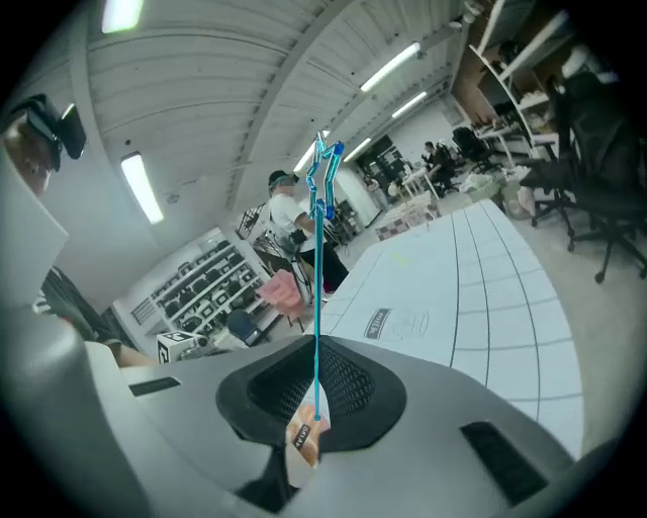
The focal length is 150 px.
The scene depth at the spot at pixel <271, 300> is 2.22 meters.
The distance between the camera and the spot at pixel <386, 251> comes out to 0.63 meters.
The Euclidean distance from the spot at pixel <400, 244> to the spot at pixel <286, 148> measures 3.47 meters.
